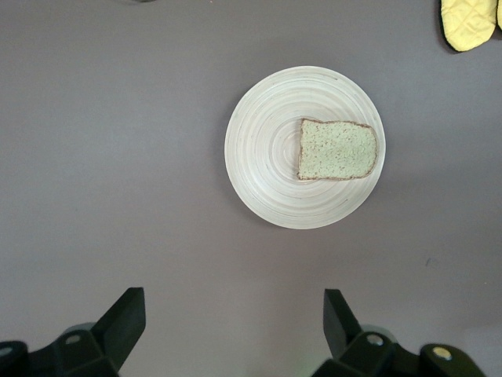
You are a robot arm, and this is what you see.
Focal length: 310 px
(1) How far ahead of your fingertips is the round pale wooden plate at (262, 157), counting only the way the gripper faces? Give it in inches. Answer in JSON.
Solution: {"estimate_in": 17.3}
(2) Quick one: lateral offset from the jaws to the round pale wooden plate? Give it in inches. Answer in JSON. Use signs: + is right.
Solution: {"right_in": 1.1}
